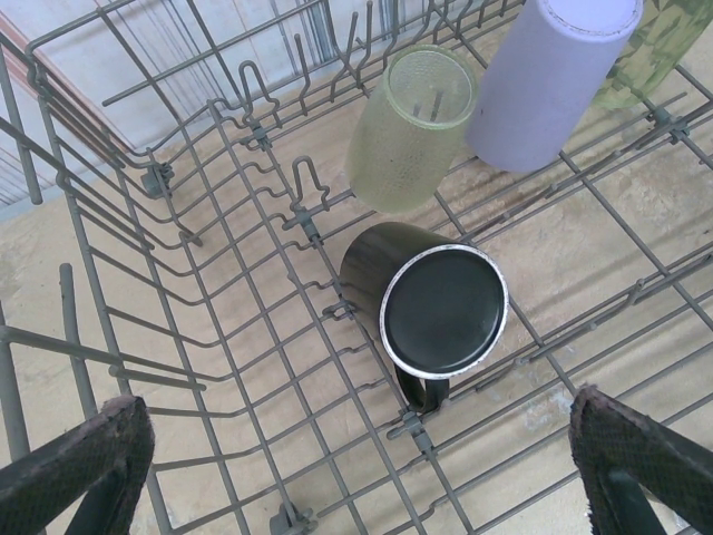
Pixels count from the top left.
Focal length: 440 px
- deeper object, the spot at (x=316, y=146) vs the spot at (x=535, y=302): The spot at (x=316, y=146)
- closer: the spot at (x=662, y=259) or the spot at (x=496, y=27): The spot at (x=662, y=259)
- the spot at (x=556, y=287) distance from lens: 0.359 m
